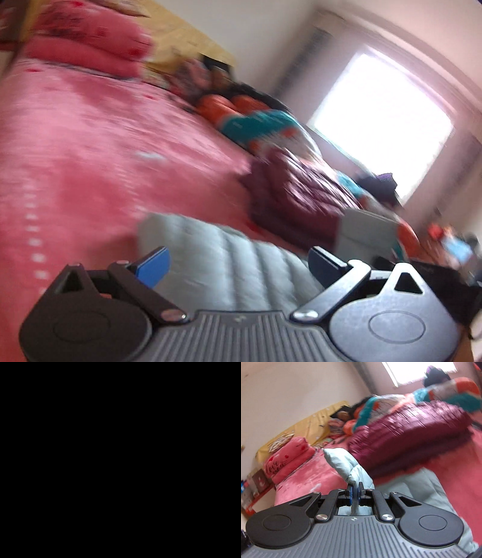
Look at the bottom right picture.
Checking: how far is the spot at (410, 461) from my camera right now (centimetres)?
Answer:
Around 29.8 cm.
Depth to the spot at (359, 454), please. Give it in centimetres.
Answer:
33.1 cm.
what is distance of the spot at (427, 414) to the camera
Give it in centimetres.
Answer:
The camera is 27.3 cm from the spot at (427, 414).
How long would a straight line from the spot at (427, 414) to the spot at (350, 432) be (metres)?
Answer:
They're about 0.941 m apart.
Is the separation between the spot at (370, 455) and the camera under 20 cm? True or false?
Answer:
False
